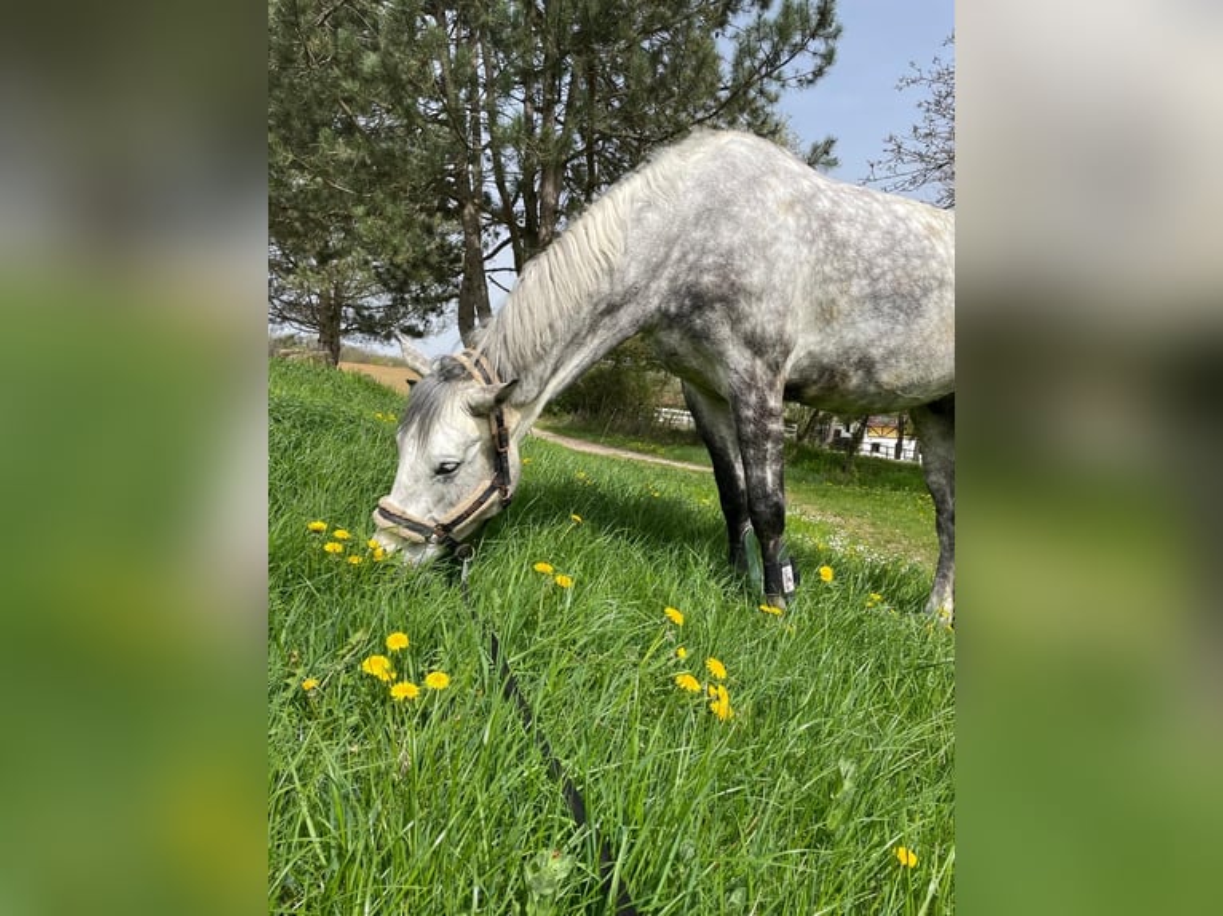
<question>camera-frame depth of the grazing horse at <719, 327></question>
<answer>2.35 meters</answer>
